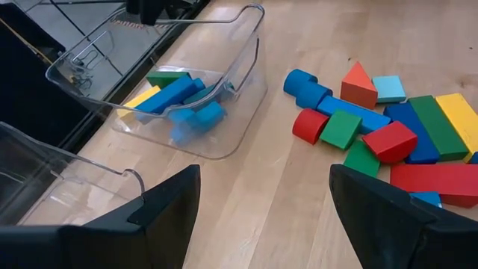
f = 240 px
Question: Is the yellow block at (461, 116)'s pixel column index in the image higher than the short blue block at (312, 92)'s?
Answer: yes

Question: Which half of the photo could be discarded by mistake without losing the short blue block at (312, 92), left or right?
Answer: left

